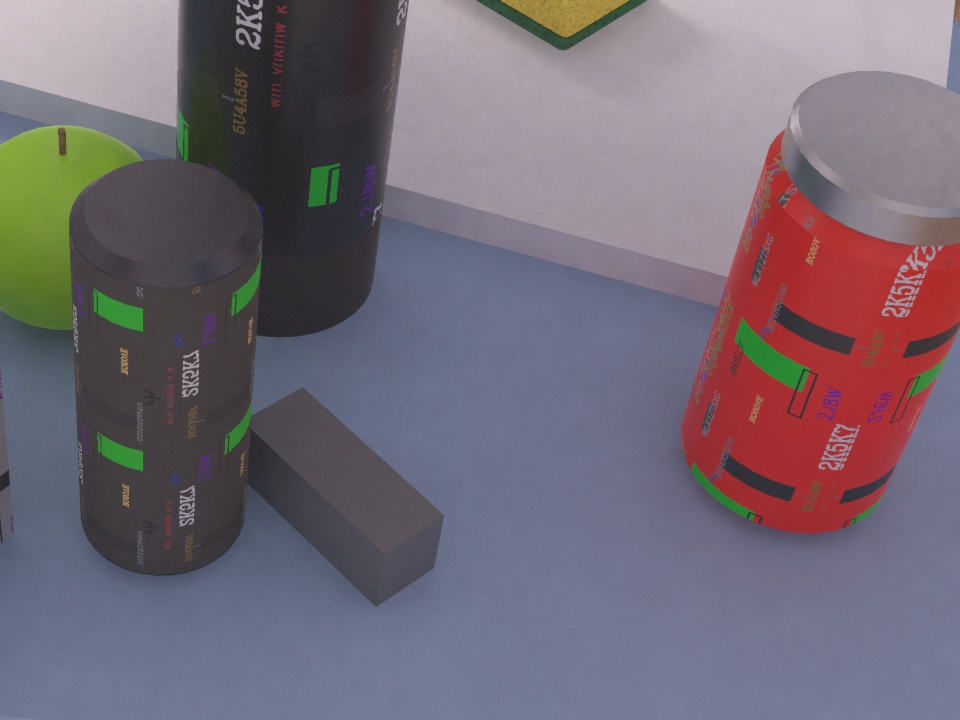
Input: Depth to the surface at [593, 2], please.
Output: Approximately 0.763 m.
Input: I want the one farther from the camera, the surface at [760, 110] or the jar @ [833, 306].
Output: The surface at [760, 110].
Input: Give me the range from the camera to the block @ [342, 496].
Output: Approximately 0.558 m.
